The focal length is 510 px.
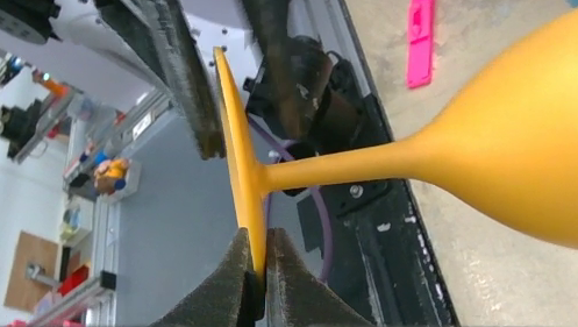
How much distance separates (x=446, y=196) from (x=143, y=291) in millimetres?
474

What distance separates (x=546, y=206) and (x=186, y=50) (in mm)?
103

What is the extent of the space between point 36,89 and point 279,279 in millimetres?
1723

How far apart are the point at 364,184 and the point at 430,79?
0.13m

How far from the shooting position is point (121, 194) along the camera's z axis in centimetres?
87.6

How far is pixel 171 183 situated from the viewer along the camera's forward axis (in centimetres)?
79.9

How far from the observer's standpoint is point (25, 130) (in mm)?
1546

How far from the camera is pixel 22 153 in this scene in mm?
1539

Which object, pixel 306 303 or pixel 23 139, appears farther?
pixel 23 139

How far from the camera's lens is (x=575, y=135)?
124mm

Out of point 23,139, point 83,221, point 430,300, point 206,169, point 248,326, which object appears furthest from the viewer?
point 83,221

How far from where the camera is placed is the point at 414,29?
0.56m

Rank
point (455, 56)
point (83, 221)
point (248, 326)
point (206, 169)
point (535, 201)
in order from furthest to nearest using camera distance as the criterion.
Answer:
point (83, 221) > point (206, 169) > point (455, 56) > point (535, 201) > point (248, 326)

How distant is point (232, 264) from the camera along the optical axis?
109mm

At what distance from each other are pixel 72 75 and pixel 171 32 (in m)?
1.01

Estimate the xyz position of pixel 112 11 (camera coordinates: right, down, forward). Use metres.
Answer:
(-0.063, -0.054, 0.178)

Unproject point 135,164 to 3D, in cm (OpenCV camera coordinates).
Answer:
(-27.1, 0.3, 88.0)

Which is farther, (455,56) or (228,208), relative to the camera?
(228,208)

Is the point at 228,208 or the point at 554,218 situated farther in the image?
the point at 228,208

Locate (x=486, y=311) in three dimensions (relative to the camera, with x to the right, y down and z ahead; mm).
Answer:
(157, 118, 403)

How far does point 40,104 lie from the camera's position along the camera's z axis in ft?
5.16

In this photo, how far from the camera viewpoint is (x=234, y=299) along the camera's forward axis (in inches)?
3.51

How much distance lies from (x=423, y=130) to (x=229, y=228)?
1.731 ft
